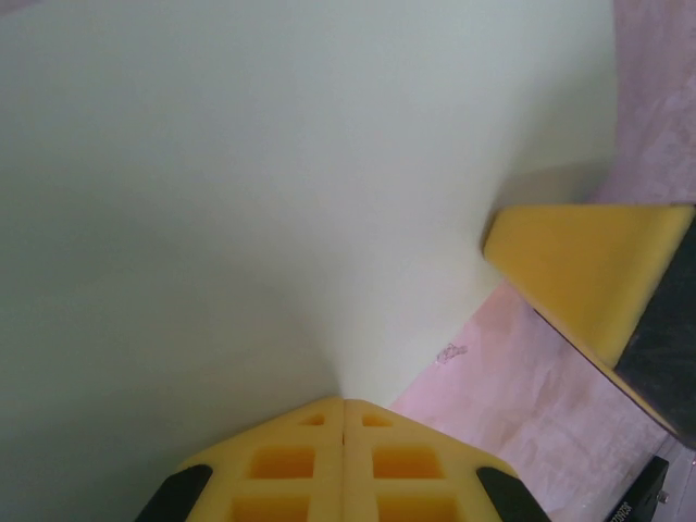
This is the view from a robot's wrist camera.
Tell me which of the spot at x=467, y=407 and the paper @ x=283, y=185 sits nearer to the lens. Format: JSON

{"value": "paper @ x=283, y=185"}

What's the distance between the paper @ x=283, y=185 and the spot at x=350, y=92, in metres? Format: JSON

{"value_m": 0.021}

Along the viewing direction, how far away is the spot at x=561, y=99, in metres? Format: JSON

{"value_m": 0.119}

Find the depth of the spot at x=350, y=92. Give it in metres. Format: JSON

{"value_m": 0.075}

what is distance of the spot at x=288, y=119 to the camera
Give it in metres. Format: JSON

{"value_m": 0.069}

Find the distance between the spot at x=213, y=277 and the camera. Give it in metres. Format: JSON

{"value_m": 0.068}

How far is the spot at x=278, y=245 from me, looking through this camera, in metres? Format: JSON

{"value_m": 0.074}

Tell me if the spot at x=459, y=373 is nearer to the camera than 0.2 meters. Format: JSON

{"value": true}

